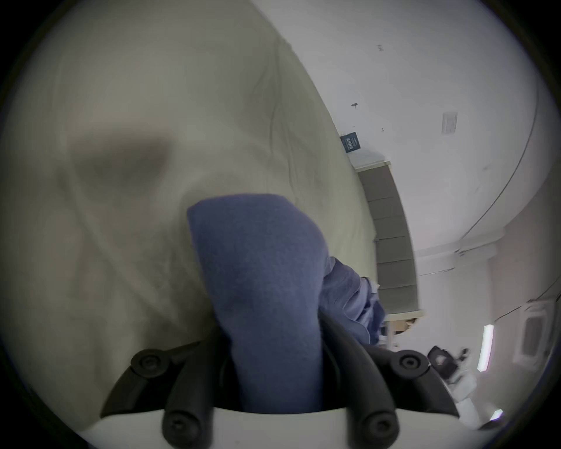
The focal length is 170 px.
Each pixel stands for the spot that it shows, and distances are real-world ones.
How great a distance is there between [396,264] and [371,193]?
22.40 inches

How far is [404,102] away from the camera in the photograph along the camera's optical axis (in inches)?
27.12

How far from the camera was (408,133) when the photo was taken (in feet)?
2.946

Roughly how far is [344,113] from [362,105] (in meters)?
0.140

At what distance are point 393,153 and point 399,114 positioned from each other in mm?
397

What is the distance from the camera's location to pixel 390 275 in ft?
2.824

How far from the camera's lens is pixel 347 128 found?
3.302 feet

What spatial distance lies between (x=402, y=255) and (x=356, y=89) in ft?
3.536

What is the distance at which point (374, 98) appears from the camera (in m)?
0.742

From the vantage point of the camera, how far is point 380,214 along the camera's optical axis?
1.042 meters

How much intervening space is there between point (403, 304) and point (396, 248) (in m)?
0.362

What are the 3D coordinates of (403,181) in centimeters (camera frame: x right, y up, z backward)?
(127.5, 45.0, -139.2)

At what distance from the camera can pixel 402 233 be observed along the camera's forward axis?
2.995 ft

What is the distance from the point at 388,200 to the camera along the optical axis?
1.048 metres

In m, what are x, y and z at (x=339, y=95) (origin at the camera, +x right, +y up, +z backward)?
(0.364, 0.801, -0.779)

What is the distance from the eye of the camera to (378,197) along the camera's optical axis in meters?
1.095

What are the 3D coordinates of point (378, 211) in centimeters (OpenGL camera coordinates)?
(70.4, 10.0, -105.8)

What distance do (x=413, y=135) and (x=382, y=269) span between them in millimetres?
1066
